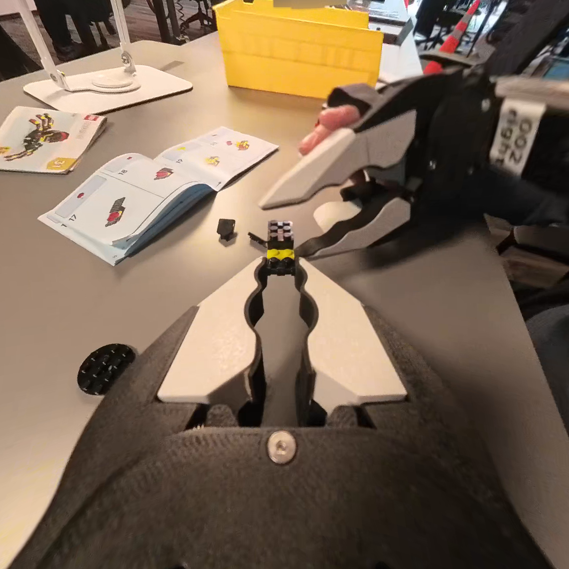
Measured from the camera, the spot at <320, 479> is 0.045m away.
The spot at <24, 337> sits 0.160m from the camera.
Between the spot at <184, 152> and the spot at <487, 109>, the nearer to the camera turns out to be the spot at <487, 109>.
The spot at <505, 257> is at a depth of 1.321m.
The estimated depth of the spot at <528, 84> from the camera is 0.142m.
